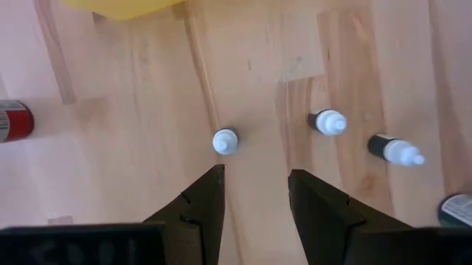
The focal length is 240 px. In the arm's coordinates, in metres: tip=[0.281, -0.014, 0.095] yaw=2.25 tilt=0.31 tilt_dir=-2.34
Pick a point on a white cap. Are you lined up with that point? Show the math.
White cap: at (225, 139)
Spot straight below the gripper: (254, 152)
Error right in the image ≈ -0.021 m
Error up in the image ≈ 0.014 m
Image right, in the arm's axes = (cos(yaw), sin(yaw)) = (cos(2.25), sin(2.25)) = (-0.628, 0.778)
Image up, in the arm's axes = (-sin(yaw), cos(yaw)) = (-0.778, -0.628)
Move = error right × image right + error up × image up = -0.021 × (-0.628, 0.778) + 0.014 × (-0.778, -0.628) = (0.002, -0.025) m
Target = tip + move = (0.281, -0.014) + (0.002, -0.025) = (0.283, -0.039) m
Length of the move = √(0.002² + (-0.025)²) = 0.025 m
Lined up (within 0.02 m)? 0.025 ≥ 0.02, so no
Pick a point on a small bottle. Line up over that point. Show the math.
Small bottle: at (391, 148)
Spot straight below the gripper: (254, 152)
Error right in the image ≈ 0.098 m
Error up in the image ≈ 0.007 m
Image right, in the arm's axes = (cos(yaw), sin(yaw)) = (cos(2.25), sin(2.25)) = (-0.628, 0.778)
Image up, in the arm's axes = (-sin(yaw), cos(yaw)) = (-0.778, -0.628)
Move = error right × image right + error up × image up = 0.098 × (-0.628, 0.778) + 0.007 × (-0.778, -0.628) = (-0.067, 0.072) m
Target = tip + move = (0.281, -0.014) + (-0.067, 0.072) = (0.214, 0.058) m
Length of the move = √((-0.067)² + 0.072²) = 0.098 m
Lined up already (within 0.02 m)? 0.098 ≥ 0.02, so no
